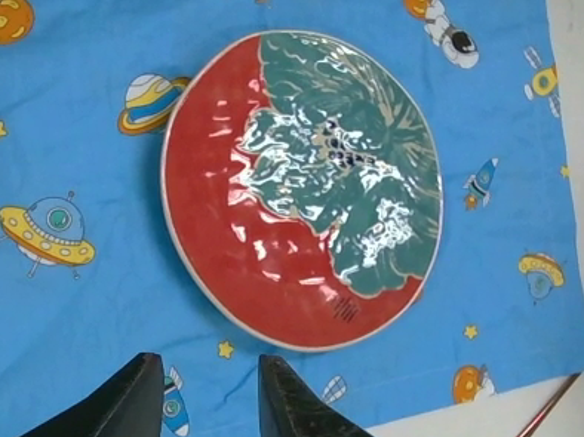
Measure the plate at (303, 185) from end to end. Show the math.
Real size ≈ 21.7 cm
Edge pixels: (302, 31), (302, 350)
Size in pixels = 350 - 31 = 319 px
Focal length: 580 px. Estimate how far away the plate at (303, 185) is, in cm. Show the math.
Depth = focal length × real size / size in pixels = 580 × 21.7 / 319 = 39.5 cm
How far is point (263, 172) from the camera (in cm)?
38.8
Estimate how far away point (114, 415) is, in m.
0.099
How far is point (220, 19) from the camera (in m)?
0.389
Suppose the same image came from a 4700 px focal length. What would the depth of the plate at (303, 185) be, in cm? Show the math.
Depth = focal length × real size / size in pixels = 4700 × 21.7 / 319 = 319.7 cm
